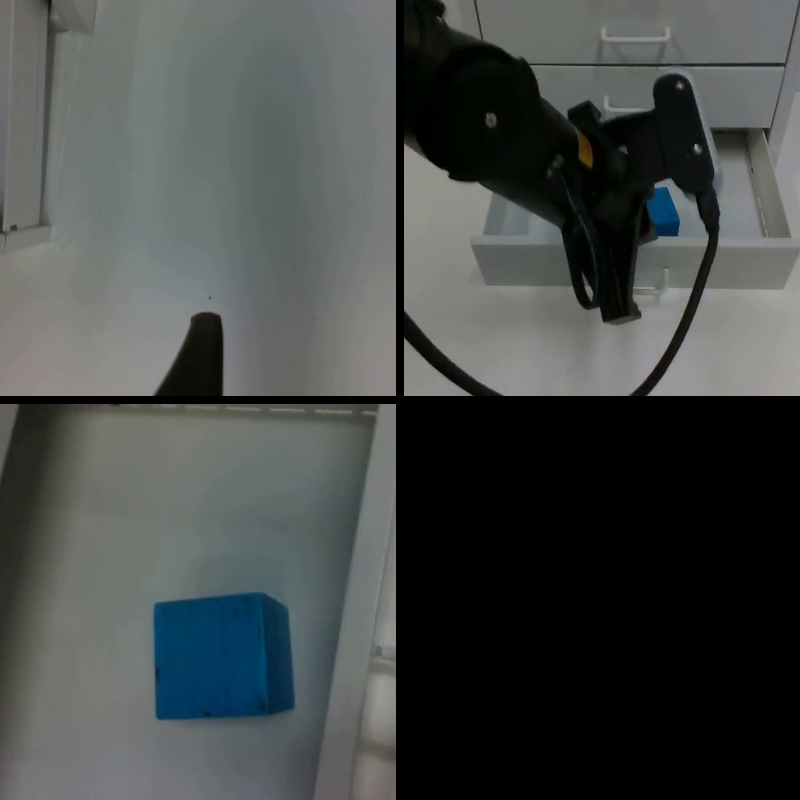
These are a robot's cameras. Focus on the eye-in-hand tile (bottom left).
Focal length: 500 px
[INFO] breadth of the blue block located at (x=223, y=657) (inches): 2.7
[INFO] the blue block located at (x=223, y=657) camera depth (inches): 8.5
